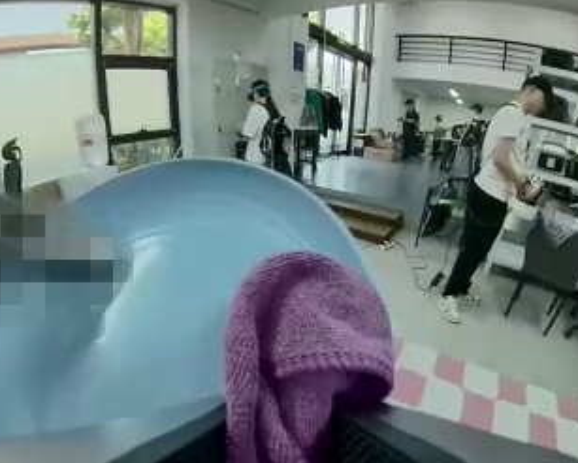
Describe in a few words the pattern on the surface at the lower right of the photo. Pink and white checks
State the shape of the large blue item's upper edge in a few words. Curved and rounded
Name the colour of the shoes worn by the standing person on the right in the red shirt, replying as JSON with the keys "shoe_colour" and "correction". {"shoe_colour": "white", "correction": "The standing person on the right is wearing a white shirt, not a red one."}
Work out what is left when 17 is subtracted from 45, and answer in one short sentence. Subtracting 17 from 45 leaves 28.
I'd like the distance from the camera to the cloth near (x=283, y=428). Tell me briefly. 81 millimetres, roughly.
